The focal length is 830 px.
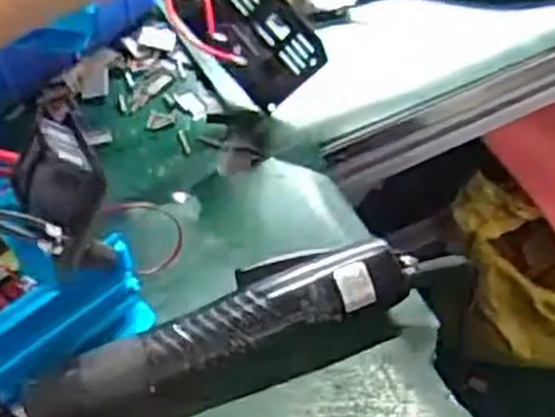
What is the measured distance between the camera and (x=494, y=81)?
1.833ft

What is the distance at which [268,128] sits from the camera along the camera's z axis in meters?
0.538

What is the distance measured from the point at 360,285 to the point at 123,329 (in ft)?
0.432

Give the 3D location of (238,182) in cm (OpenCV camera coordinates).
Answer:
(-2.4, -1.5, 50.7)

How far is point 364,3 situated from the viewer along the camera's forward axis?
0.603 meters

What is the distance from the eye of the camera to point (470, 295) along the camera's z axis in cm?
117.9

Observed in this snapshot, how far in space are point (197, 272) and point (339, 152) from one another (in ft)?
0.415

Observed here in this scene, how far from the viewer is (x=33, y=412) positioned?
37.5cm

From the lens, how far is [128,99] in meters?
0.568

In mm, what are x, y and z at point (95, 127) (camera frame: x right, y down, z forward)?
(-119, -52, 551)

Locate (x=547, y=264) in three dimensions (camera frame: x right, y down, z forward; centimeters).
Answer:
(38.6, 8.3, 120.6)

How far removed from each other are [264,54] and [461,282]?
732mm

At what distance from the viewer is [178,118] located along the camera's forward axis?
1.805 ft

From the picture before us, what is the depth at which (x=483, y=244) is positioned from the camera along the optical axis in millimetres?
1175

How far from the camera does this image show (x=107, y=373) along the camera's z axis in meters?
0.388
